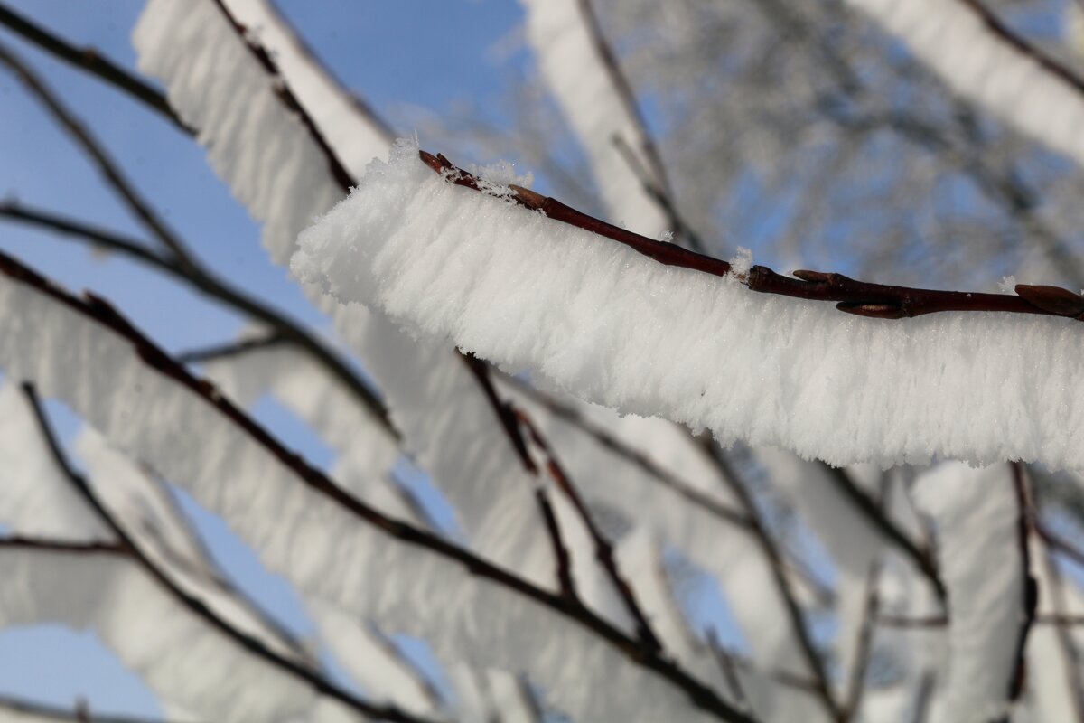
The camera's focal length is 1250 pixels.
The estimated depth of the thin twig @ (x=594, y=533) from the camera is 0.267 m.
